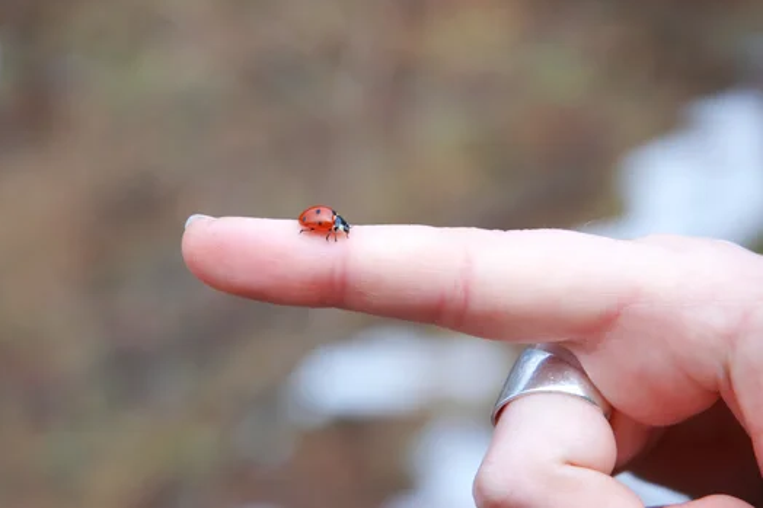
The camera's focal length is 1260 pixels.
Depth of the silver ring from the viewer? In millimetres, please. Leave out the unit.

217

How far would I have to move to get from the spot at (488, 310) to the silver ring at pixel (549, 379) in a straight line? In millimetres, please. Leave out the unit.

18

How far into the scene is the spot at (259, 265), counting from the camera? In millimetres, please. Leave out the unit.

207

